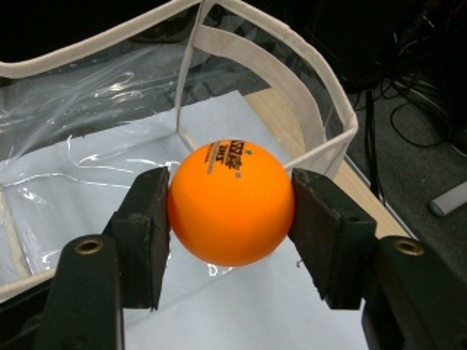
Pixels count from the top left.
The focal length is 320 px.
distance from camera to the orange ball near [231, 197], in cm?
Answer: 7.2 centimetres
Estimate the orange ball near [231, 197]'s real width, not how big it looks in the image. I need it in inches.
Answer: 1.3 inches
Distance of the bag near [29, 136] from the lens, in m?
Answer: 0.307 metres
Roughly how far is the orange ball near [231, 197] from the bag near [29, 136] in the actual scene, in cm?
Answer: 29.6 centimetres
